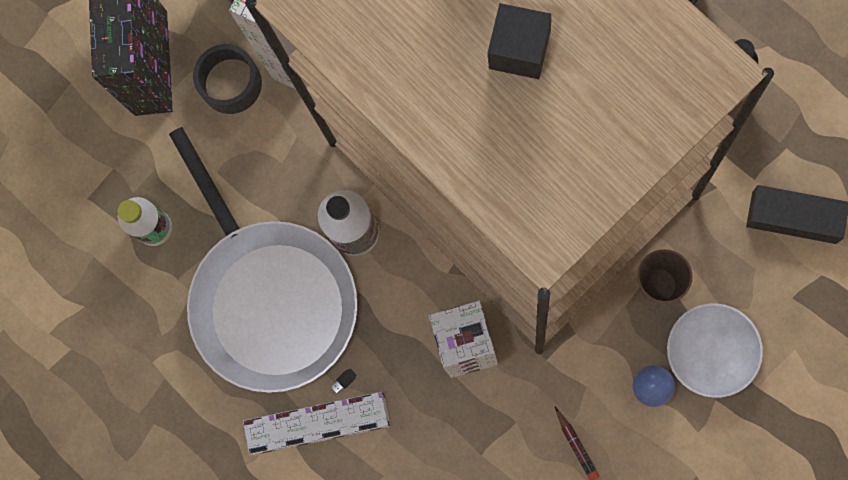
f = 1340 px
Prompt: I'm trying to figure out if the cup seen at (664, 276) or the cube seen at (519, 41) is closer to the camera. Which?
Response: The cube.

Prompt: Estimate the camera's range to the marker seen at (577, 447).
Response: Around 1.84 meters.

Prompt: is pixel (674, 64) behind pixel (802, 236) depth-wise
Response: No.

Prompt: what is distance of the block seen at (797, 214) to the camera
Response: Around 1.84 meters.

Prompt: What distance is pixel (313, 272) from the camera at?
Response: Around 1.92 meters.

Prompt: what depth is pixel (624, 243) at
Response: Around 1.69 meters.

